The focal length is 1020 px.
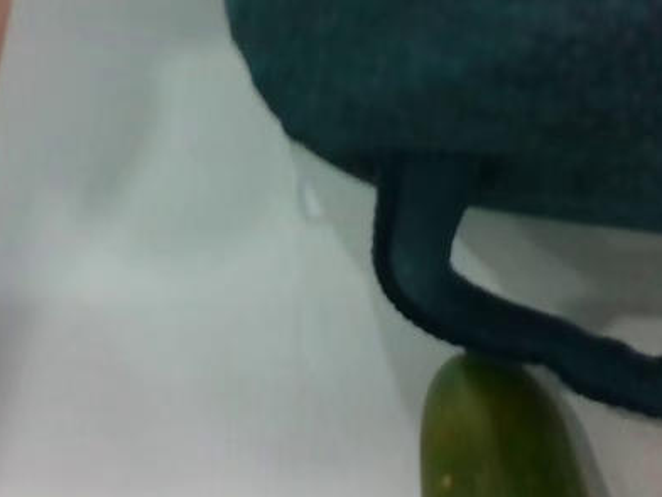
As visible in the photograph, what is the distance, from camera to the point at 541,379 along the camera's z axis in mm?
289

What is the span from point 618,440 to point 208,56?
7.39 inches

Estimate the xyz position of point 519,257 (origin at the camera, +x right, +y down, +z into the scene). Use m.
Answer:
(0.057, 0.003, 0.313)

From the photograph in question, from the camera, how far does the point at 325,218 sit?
33.4 centimetres

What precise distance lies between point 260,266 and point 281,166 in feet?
0.119

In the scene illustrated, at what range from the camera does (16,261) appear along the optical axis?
1.122 feet

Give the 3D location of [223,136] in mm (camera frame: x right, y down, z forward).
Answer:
(-37, -39, 349)

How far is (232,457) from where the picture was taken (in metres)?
0.309

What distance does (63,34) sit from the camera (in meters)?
0.372

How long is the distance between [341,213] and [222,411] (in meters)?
0.074

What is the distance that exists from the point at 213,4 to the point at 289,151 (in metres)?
0.068

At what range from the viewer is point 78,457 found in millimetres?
315

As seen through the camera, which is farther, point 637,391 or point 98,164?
point 98,164

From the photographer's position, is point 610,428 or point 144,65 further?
point 144,65

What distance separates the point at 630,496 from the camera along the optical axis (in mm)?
287

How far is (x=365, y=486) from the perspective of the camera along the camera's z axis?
0.301 meters

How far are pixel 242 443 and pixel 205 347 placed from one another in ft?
0.108

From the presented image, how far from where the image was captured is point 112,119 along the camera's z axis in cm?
35.6

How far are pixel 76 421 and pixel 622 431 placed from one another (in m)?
0.163

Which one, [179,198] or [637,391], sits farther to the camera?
[179,198]

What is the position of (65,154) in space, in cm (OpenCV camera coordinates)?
(-9.2, -3.3, 35.4)
